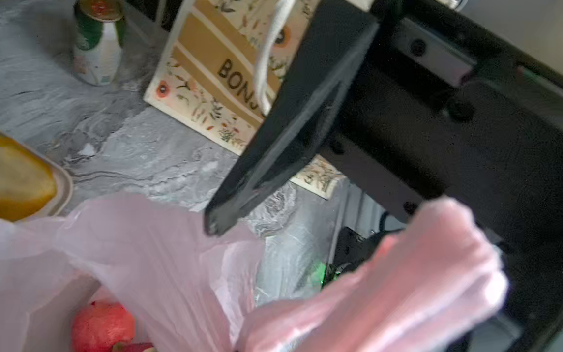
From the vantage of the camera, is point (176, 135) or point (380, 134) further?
point (176, 135)

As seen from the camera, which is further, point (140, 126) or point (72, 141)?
point (140, 126)

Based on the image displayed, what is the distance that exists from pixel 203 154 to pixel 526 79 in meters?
0.468

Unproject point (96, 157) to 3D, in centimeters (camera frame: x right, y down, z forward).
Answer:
(-25.9, -2.5, 43.5)

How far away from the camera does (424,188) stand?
13.9cm

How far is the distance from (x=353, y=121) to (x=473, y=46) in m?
0.048

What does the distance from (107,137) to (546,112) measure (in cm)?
48.4

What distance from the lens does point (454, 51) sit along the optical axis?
11.6 cm

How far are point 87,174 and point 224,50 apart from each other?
0.787 ft

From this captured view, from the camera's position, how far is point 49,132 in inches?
16.38

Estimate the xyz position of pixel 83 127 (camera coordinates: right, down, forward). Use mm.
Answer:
(-283, -64, 445)

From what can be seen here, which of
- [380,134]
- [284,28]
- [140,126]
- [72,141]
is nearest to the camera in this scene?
[380,134]

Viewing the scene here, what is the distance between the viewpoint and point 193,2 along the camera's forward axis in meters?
0.413

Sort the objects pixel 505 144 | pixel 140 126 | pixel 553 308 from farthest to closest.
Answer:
pixel 140 126 → pixel 505 144 → pixel 553 308

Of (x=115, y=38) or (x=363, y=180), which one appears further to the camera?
(x=115, y=38)

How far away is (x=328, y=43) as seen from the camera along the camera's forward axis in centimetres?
10.7

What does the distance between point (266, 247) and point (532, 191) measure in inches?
16.63

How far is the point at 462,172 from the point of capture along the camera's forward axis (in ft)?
0.418

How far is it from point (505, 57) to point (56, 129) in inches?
19.29

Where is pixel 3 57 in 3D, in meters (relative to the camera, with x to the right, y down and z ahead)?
(-0.391, -0.155, 0.429)

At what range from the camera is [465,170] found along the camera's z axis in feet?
0.415

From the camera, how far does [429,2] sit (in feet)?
0.394

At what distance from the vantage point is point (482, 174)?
12.2cm
